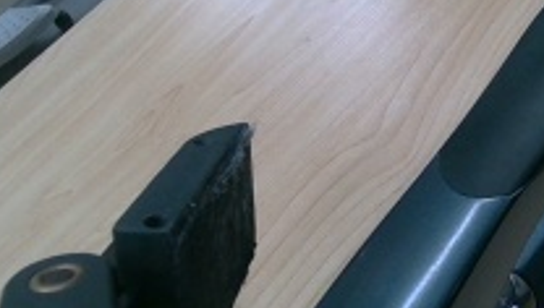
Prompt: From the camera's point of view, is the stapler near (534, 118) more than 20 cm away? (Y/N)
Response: N

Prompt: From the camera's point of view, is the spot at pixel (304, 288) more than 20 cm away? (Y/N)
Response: Y

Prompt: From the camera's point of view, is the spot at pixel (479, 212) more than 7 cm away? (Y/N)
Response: Y

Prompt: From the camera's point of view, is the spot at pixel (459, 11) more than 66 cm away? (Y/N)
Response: N

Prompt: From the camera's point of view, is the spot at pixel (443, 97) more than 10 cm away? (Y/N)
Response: Y

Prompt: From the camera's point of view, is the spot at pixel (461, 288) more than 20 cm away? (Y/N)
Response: N

